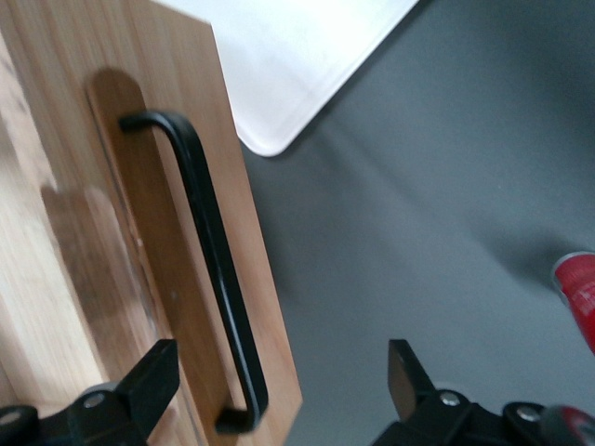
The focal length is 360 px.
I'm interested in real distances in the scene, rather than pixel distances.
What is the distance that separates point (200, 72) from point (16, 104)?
0.387 ft

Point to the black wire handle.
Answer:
(209,269)

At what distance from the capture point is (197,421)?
0.567 ft

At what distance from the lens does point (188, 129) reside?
0.489 ft

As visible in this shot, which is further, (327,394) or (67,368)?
(327,394)

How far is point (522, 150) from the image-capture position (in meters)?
0.328

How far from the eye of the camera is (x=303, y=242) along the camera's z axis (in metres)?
0.434

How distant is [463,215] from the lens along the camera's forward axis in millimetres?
363

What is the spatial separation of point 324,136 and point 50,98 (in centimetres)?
28.8

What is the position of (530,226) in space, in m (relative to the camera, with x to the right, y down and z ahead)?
(0.222, 0.003, 0.345)

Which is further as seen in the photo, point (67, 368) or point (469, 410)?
point (67, 368)

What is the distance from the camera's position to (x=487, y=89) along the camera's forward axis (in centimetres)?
32.4

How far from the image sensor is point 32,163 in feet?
0.406

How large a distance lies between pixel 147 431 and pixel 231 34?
15.17 inches

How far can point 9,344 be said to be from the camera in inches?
14.02

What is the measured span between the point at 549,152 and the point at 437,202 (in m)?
0.106

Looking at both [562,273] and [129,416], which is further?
[562,273]

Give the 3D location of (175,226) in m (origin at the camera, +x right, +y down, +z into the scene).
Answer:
(-0.062, 0.001, 0.176)
